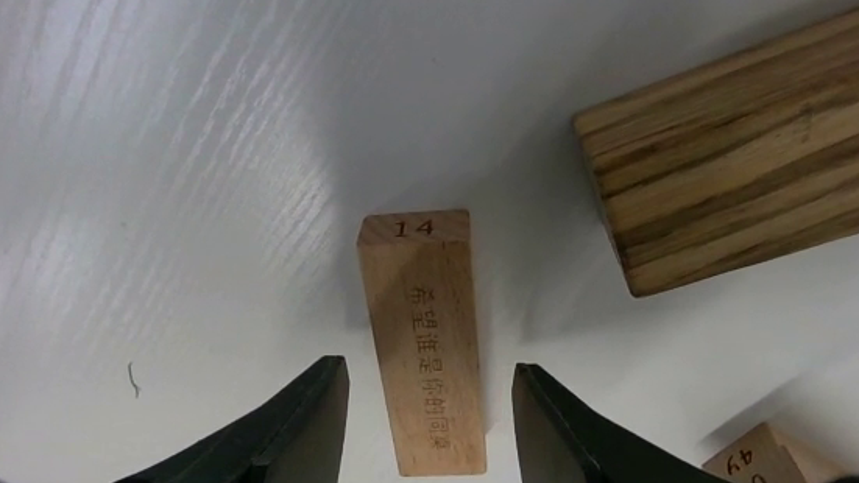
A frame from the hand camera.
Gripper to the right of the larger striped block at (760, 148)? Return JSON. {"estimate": false}
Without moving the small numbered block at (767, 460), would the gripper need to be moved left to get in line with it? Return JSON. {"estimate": false}
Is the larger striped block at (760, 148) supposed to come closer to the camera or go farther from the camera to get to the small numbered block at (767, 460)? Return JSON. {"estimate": "farther"}
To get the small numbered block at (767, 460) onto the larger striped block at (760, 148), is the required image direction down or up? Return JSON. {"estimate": "up"}
